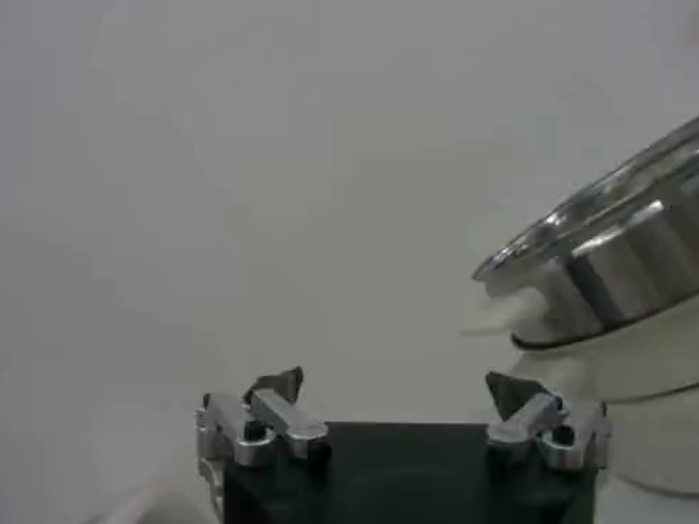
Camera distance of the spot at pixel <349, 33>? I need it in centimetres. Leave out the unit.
66.9
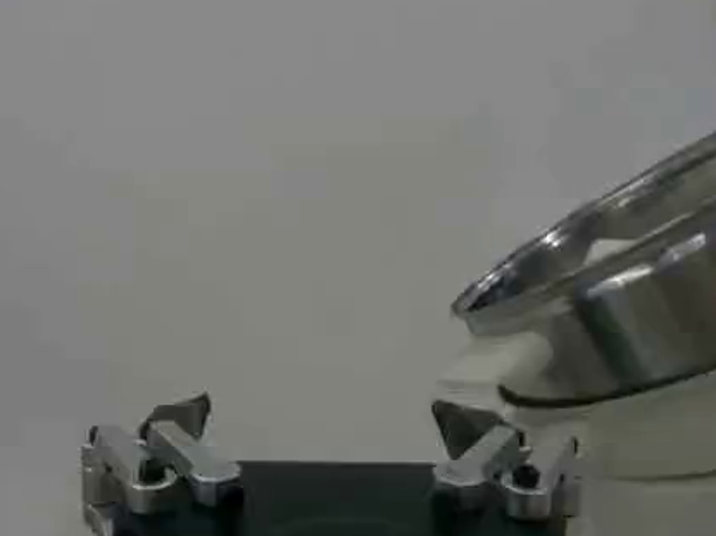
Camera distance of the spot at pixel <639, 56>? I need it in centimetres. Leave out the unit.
76.5
